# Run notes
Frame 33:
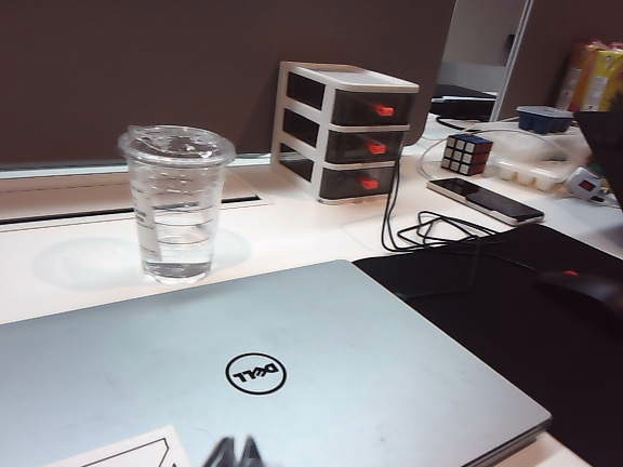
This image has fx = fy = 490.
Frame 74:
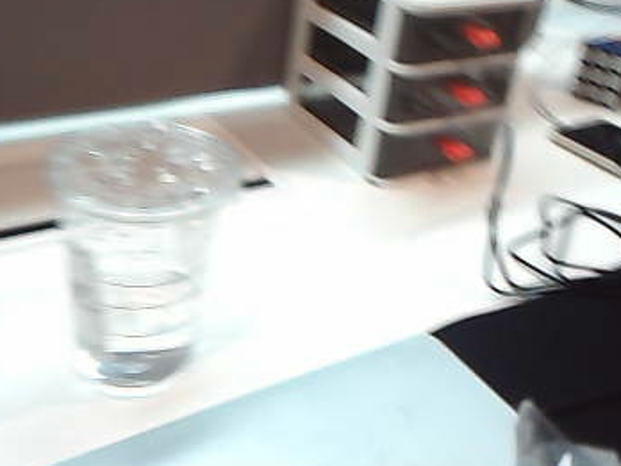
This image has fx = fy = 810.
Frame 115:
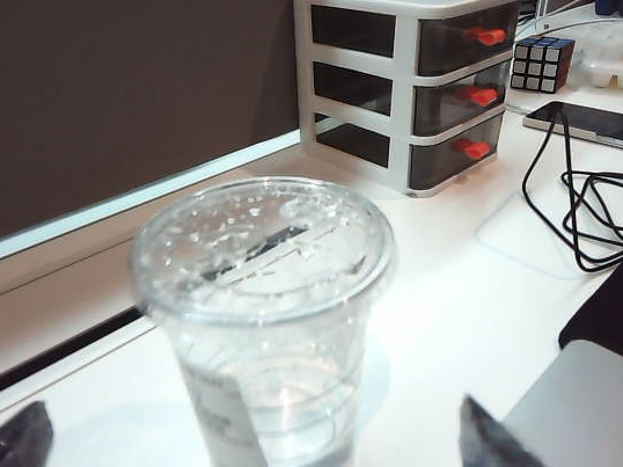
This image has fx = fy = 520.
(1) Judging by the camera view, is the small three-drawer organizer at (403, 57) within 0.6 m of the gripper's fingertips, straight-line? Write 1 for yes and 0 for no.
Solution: 1
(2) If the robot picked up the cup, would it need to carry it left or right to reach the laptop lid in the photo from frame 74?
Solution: Right
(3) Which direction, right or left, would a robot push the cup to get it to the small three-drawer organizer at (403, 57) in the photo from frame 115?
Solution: Right
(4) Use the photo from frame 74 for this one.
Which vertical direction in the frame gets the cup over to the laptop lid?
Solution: Down
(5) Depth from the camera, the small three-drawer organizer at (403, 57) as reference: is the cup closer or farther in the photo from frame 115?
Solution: Closer
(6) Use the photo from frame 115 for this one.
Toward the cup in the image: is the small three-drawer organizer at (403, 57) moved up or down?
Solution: Down
